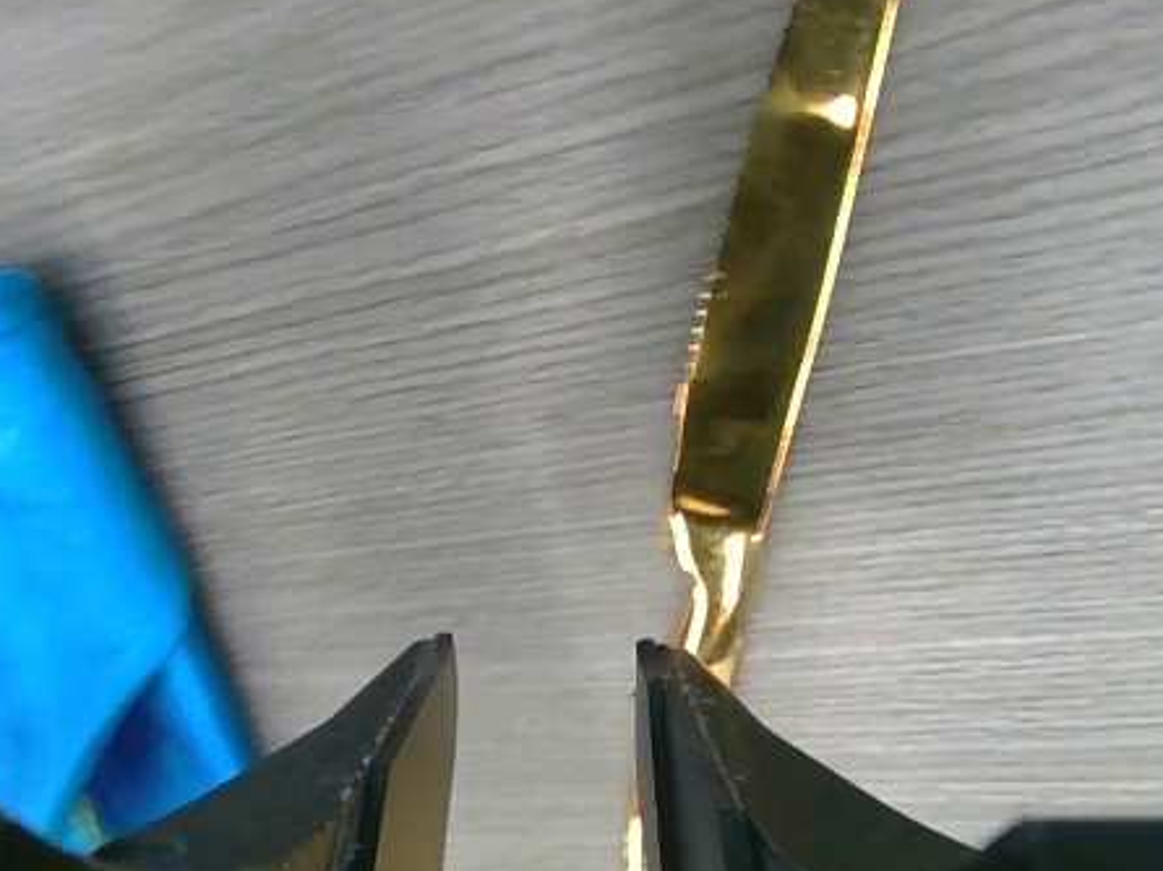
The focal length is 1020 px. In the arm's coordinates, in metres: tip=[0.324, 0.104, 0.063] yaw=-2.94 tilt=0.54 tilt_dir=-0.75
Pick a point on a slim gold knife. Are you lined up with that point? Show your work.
Slim gold knife: at (786, 225)
Spot straight below the gripper: (641, 536)
Gap right in the picture ≈ 0.022 m
Gap up in the picture ≈ 0.059 m
Picture right, in the arm's axes = (cos(yaw), sin(yaw)) = (cos(-2.94), sin(-2.94)) = (-0.980, -0.200)
Picture up, in the arm's axes = (-sin(yaw), cos(yaw)) = (0.200, -0.980)
Move = gap right × picture right + gap up × picture up = 0.022 × (-0.980, -0.200) + 0.059 × (0.200, -0.980) = (-0.010, -0.062) m
Target = tip + move = (0.324, 0.104) + (-0.010, -0.062) = (0.314, 0.042) m
Length of the move = √((-0.010)² + (-0.062)²) = 0.063 m
Lined up (within 0.02 m)? 0.063 ≥ 0.02, so no
